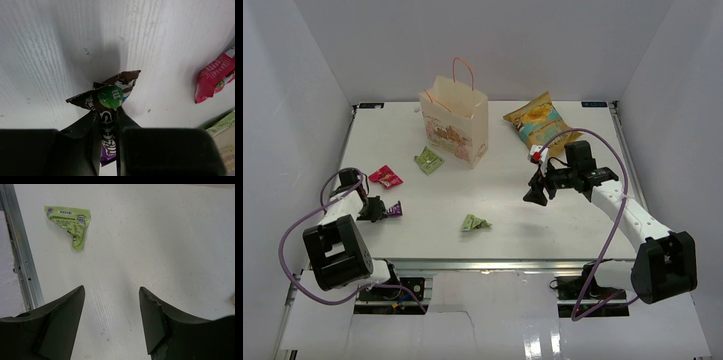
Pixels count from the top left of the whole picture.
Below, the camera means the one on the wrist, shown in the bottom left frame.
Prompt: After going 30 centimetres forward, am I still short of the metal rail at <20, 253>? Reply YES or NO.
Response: NO

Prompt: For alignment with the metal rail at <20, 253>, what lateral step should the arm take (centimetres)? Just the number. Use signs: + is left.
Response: +22

